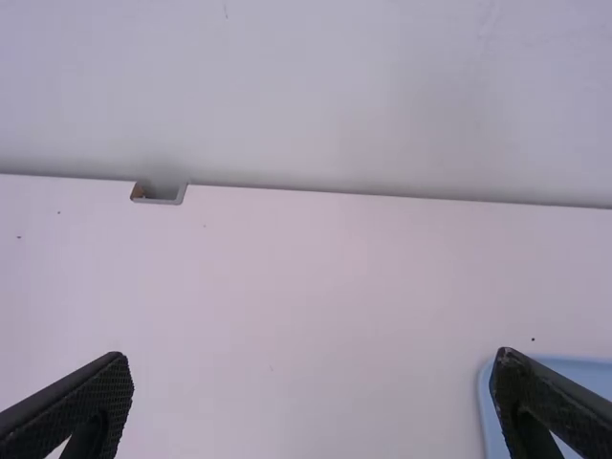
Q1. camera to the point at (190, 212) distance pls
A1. I'd say 17 inches.

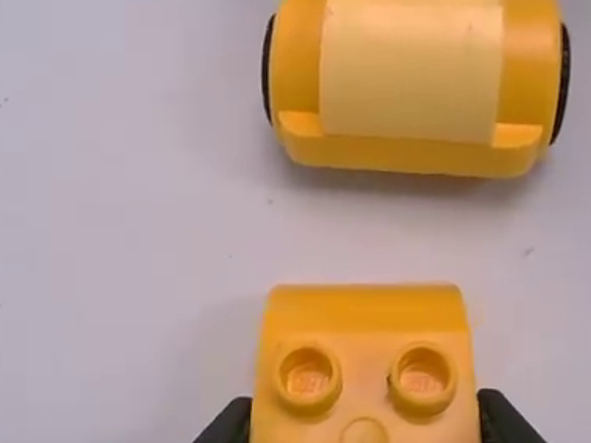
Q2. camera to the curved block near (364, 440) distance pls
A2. I'd say 3 inches.

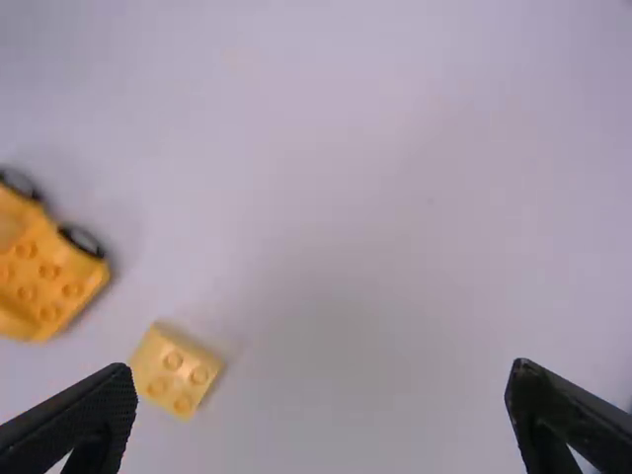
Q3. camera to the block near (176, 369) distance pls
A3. I'd say 8 inches.

